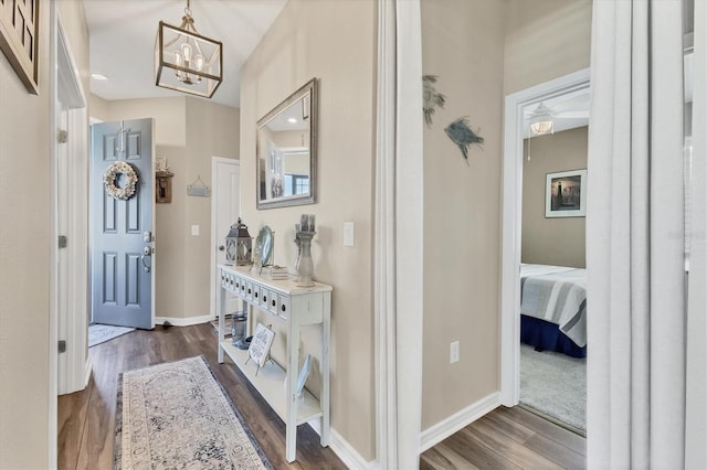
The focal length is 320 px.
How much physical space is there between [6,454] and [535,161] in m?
6.18

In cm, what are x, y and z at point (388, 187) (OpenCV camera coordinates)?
(16, -22, 147)

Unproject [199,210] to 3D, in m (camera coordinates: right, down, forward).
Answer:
(-1.94, -0.31, 4.09)

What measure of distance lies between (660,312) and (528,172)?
530 centimetres

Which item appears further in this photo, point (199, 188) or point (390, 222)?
point (199, 188)

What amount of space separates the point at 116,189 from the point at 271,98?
2362 mm

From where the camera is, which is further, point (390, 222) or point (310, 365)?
point (310, 365)

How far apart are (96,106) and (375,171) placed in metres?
4.18

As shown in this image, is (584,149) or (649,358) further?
(584,149)

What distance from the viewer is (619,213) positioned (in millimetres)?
801

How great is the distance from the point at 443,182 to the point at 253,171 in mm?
1859

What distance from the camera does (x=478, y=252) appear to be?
6.83 ft

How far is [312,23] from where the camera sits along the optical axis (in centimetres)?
204

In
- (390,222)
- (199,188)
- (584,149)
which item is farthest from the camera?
(584,149)

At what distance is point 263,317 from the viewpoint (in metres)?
2.72

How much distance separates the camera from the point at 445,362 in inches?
75.4

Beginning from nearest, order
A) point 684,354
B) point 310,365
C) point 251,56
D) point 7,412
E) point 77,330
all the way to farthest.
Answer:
point 684,354, point 7,412, point 310,365, point 77,330, point 251,56

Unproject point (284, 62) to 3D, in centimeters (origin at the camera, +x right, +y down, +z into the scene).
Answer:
(-51, -129, 242)

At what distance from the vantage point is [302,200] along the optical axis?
2.13m

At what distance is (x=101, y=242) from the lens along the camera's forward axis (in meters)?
3.82

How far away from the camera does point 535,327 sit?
3.16 meters

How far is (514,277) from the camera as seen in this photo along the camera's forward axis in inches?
84.9

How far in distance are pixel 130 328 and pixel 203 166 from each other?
2083 millimetres
